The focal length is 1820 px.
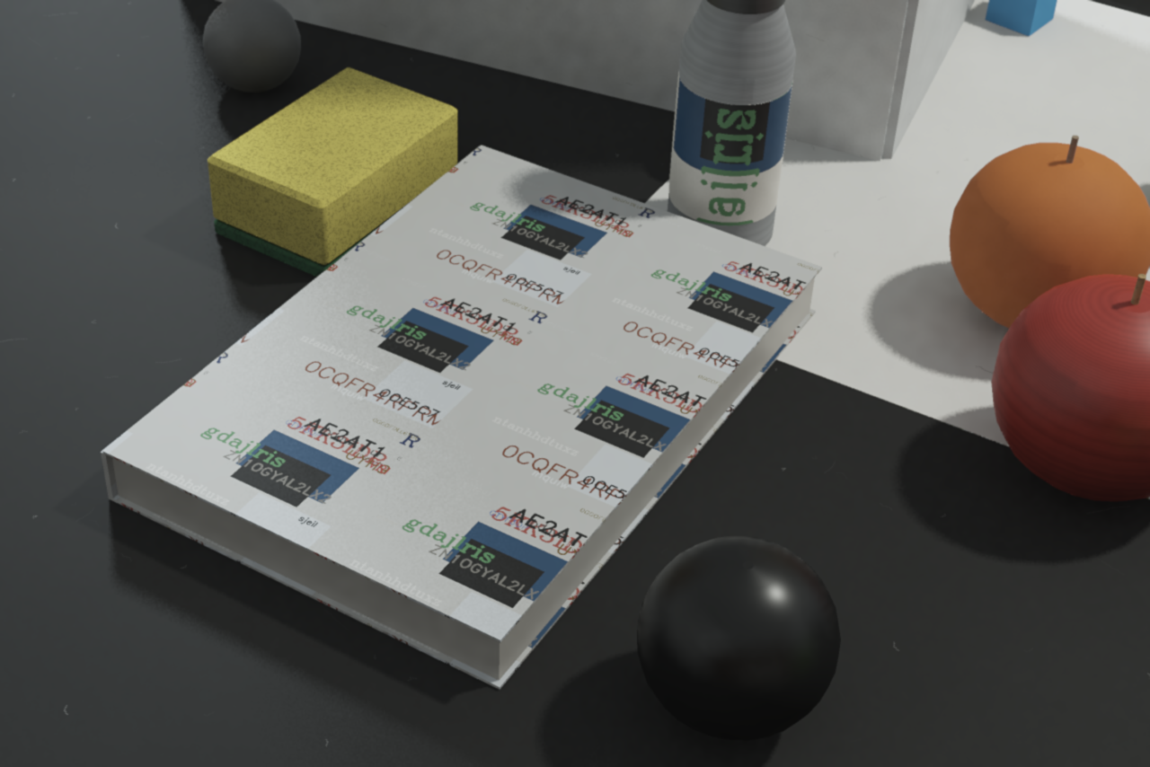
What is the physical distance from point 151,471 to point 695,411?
0.574ft

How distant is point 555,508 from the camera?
558mm

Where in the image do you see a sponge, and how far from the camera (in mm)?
(331,169), 676 mm

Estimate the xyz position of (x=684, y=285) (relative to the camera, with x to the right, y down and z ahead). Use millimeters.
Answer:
(39, -35, 651)

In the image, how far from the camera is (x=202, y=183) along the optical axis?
0.728 metres

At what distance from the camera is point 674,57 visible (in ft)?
2.522

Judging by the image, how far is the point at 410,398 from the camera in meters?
0.596

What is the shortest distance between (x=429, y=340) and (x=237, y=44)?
20.6 centimetres

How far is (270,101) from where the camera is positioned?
2.556 feet

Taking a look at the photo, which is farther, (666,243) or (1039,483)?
(666,243)

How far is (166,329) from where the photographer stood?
65.4 cm

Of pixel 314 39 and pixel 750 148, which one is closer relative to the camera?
pixel 750 148

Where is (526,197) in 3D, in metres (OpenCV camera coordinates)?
(-0.019, -0.071, 0.691)

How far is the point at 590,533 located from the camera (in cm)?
55.0

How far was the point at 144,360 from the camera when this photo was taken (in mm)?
640

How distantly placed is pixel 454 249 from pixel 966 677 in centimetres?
24.3

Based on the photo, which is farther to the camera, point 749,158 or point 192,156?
point 192,156

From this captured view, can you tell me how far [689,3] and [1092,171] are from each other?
195mm
